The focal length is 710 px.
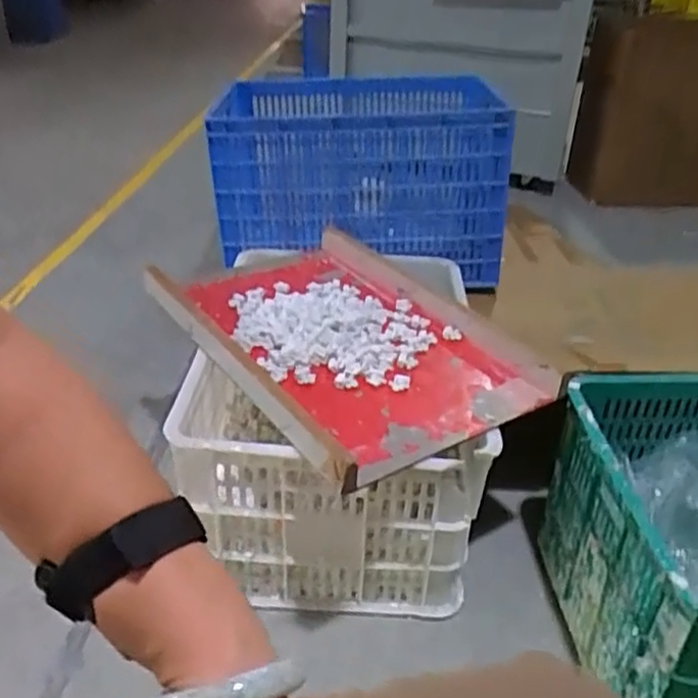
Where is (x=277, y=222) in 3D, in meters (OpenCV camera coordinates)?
(-0.153, -0.268, 1.508)

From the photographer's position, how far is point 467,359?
1.04 m

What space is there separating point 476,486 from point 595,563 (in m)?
0.22

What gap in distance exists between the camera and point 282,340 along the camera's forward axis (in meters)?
1.03

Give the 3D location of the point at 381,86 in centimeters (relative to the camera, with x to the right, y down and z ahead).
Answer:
(7.6, -62.2, 168.1)

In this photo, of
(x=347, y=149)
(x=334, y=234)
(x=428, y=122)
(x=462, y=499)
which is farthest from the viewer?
(x=347, y=149)

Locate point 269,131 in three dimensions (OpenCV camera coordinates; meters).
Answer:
(-0.159, -0.439, 1.429)

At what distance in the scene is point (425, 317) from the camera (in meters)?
1.11

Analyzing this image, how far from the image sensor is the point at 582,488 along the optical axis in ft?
3.25

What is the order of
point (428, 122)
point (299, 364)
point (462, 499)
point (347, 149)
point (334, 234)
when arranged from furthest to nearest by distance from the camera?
1. point (347, 149)
2. point (428, 122)
3. point (334, 234)
4. point (299, 364)
5. point (462, 499)

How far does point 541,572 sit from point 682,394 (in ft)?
1.14

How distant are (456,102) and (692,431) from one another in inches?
32.21

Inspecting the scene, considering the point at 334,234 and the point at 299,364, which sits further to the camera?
the point at 334,234

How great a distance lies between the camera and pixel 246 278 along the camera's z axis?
1.22 m

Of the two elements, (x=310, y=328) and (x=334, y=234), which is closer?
(x=310, y=328)

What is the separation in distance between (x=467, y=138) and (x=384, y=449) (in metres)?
0.82

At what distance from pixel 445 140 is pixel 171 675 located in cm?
133.7

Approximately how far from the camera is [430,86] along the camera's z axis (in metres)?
1.60

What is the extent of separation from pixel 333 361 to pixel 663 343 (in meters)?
0.88

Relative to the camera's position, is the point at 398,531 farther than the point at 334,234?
No

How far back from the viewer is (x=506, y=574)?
3.627 feet

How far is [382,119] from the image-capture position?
143.6 centimetres

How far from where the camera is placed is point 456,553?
3.130 feet
